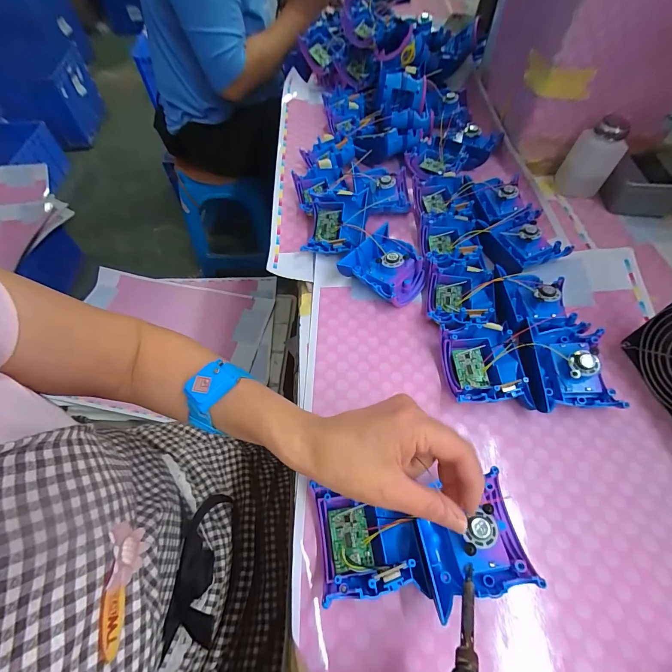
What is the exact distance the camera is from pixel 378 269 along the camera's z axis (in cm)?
40.8

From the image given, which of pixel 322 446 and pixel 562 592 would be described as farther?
pixel 562 592

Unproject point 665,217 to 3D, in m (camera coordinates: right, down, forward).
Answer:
(0.491, -0.177, 0.503)

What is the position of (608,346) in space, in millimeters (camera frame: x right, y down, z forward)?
(310, 12, 384)

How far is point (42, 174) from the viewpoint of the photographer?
1226mm

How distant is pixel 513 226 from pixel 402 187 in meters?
0.168

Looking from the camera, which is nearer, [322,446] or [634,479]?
[322,446]

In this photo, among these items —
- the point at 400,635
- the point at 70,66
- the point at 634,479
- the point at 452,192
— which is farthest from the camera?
the point at 70,66

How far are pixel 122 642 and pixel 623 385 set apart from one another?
1.576 feet

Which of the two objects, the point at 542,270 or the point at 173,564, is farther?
the point at 542,270

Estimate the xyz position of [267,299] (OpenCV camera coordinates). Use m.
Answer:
(-0.199, -0.107, 0.988)

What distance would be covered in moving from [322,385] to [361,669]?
0.223 m

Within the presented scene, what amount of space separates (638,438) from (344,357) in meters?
0.297

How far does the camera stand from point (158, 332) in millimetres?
311

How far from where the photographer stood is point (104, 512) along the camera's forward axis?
0.203 meters

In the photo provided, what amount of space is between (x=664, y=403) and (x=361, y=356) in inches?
12.35

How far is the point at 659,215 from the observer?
50.3 centimetres

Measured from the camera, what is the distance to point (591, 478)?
1.009ft

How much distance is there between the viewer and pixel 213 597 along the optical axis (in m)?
0.344

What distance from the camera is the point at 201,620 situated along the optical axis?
11.33 inches

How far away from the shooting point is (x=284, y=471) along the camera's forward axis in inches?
20.37

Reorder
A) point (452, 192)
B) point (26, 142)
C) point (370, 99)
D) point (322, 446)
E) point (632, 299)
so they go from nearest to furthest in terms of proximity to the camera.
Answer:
point (322, 446)
point (632, 299)
point (452, 192)
point (370, 99)
point (26, 142)

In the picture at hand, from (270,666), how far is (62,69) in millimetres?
2380
